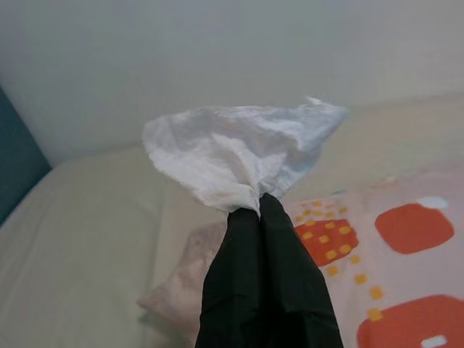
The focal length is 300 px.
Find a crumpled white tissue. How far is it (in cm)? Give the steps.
Position in the image: (236, 155)
Endpoints: (154, 166), (320, 151)
Size in pixels = √((320 − 154)² + (166 − 151)²) = 167 px
Actual size ≈ 6.7 cm
Depth = focal length × actual size / size in pixels = 300 × 6.7 / 167 = 12.0 cm
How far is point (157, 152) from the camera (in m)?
0.121
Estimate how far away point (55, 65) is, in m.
0.793
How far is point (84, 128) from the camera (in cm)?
84.4
